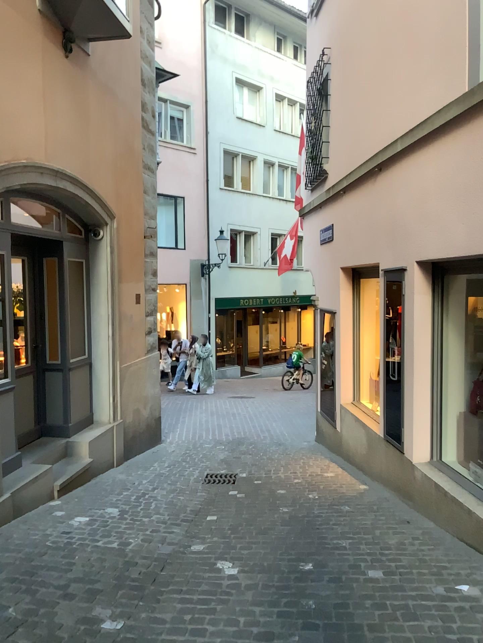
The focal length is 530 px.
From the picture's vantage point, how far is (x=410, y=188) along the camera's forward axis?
179 inches

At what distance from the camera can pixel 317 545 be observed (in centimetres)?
374

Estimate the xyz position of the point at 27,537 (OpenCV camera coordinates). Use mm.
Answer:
(-1527, 1603, 3830)

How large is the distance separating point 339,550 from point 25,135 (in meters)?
3.99

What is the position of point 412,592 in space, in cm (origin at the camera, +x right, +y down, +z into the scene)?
(96, 155, 296)

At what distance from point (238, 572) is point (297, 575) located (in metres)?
0.36

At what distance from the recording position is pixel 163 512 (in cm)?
451

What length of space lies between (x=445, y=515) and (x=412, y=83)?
3.48 metres

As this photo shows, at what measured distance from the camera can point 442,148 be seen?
3975 mm

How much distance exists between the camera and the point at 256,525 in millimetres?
4203

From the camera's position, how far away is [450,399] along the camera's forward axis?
4.58 meters

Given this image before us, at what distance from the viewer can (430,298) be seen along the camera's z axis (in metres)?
4.62

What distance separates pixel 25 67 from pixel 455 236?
367cm

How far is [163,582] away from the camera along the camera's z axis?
317 centimetres

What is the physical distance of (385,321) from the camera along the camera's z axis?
498 centimetres

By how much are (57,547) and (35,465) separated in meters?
1.31

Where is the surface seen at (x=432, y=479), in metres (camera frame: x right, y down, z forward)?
(1.52, 1.31, 4.22)
